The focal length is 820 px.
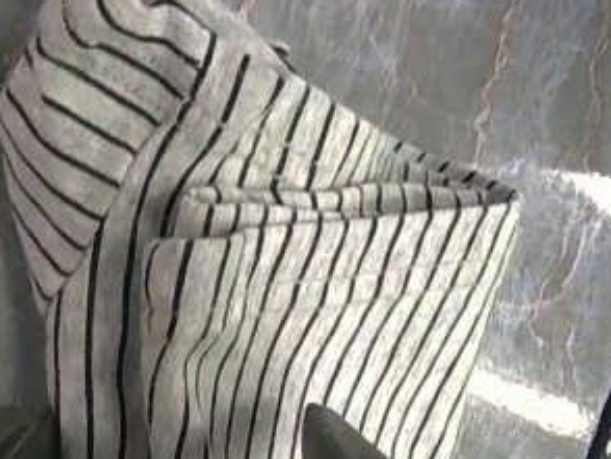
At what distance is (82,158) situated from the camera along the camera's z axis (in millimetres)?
126

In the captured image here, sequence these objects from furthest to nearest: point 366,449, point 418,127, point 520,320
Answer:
point 520,320
point 418,127
point 366,449

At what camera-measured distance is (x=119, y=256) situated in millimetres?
131

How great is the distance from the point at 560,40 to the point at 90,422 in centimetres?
15.3

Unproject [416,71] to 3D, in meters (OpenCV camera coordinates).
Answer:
(0.024, -0.035, 0.194)

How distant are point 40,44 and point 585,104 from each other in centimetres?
15.2

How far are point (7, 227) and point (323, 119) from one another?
59mm

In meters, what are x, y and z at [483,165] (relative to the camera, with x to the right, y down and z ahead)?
(0.042, -0.015, 0.207)

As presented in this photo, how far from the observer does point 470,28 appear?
0.667ft

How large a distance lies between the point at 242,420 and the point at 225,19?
0.068 m

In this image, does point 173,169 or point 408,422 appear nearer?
point 173,169

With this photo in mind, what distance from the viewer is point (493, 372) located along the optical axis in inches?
8.31

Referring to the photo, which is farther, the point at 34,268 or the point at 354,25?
the point at 354,25

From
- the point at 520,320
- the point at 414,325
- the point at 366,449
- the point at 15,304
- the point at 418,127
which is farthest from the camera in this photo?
the point at 520,320

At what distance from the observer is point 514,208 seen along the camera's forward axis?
0.171 m

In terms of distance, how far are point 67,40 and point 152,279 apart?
3.8 cm

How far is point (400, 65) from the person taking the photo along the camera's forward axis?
0.191 m

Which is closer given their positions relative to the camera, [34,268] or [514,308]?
[34,268]

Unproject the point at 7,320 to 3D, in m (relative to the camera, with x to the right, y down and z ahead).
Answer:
(-0.054, 0.016, 0.142)

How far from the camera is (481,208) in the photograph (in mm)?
167

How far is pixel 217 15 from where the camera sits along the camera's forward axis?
133 mm

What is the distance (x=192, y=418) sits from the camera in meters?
0.131

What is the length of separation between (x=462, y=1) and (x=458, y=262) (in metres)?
0.069
